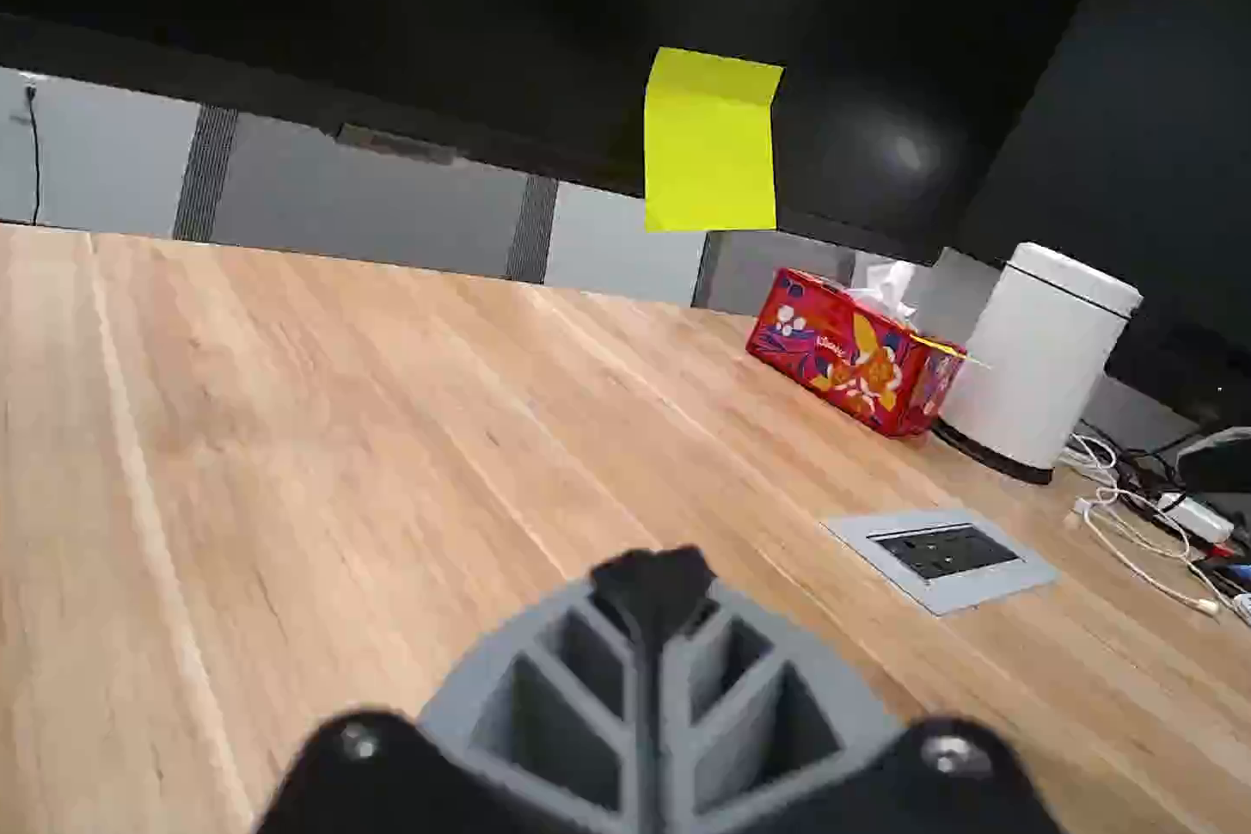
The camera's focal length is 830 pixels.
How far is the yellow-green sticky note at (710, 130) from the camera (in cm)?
36.0
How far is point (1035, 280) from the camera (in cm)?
98.8
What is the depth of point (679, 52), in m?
0.318
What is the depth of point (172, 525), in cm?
37.2
